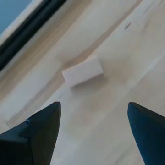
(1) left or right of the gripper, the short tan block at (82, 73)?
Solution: left
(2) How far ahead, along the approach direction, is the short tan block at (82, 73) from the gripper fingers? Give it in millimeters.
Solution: 131
